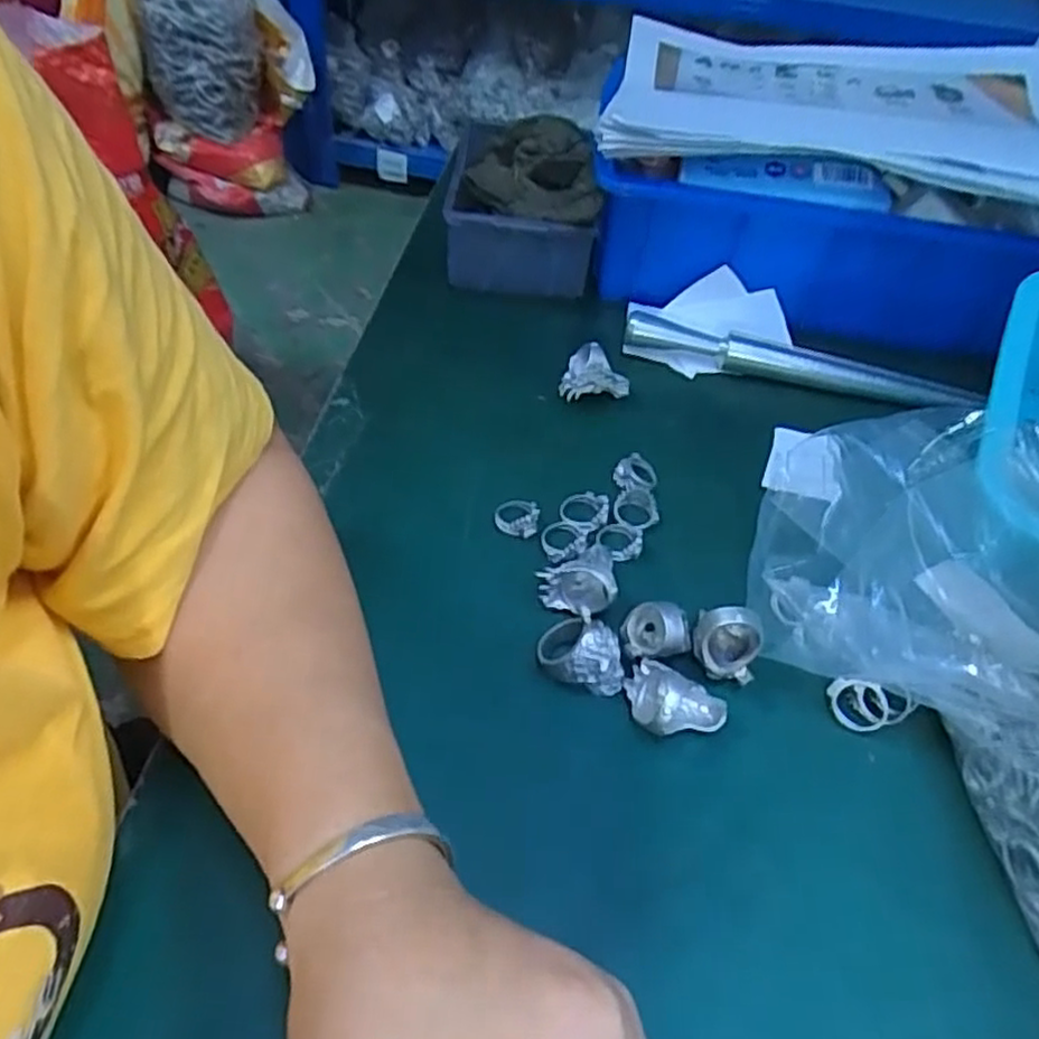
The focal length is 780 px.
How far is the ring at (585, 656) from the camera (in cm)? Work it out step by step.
Opposite edges: (536, 655), (621, 655)
Physical span ≈ 3.4 cm
Span in pixels = 621 - 536 = 85 px
Distance = focal length * physical span / span in pixels = 780 * 3.4 / 85 = 31.2 cm
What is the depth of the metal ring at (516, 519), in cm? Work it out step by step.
Opposite edges: (493, 519), (538, 519)
Physical span ≈ 2.2 cm
Span in pixels = 538 - 493 = 45 px
Distance = focal length * physical span / span in pixels = 780 * 2.2 / 45 = 38.1 cm
